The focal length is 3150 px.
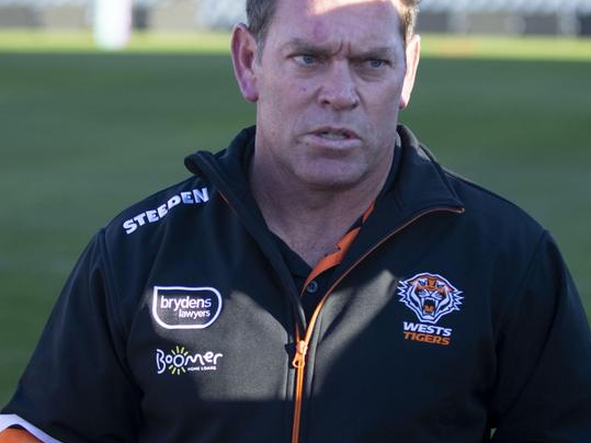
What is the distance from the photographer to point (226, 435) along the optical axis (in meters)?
5.35

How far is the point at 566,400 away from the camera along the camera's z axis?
5619mm

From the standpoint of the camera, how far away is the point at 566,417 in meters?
5.65

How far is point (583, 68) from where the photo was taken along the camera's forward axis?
200 ft

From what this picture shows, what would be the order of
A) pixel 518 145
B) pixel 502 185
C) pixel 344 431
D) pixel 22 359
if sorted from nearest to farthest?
pixel 344 431, pixel 22 359, pixel 502 185, pixel 518 145

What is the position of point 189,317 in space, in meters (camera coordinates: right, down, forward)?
(-0.19, 0.17, 5.49)

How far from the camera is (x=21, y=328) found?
1902 cm

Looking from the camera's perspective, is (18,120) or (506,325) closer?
(506,325)

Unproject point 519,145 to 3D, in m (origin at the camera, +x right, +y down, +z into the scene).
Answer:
(2.61, -0.89, 36.76)

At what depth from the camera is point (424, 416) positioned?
5375mm

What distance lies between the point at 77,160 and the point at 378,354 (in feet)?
95.9

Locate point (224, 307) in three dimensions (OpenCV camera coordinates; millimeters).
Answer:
(-124, 150, 5488)

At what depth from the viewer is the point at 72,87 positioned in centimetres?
5173

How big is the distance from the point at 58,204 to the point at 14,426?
22.9m

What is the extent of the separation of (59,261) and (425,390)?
1793 centimetres

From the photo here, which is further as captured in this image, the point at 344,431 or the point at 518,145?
the point at 518,145

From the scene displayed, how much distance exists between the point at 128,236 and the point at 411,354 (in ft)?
1.93

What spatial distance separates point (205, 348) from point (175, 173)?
26765 millimetres

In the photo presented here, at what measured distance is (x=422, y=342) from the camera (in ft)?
17.8

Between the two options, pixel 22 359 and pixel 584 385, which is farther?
pixel 22 359

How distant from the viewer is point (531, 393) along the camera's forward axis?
220 inches

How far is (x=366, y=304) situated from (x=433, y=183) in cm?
29

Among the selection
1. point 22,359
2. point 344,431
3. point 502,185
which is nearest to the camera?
point 344,431
